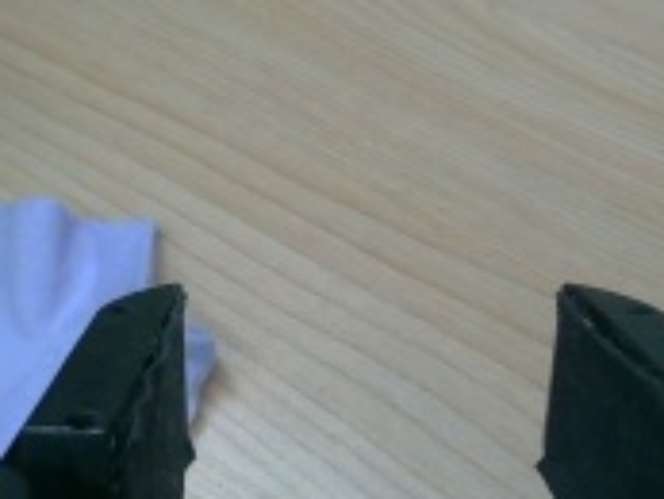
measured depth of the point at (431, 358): 20.8 cm
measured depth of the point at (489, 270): 22.3 cm
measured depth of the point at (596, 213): 23.1 cm
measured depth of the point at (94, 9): 33.0 cm
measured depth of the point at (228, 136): 27.2 cm
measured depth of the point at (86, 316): 22.0 cm
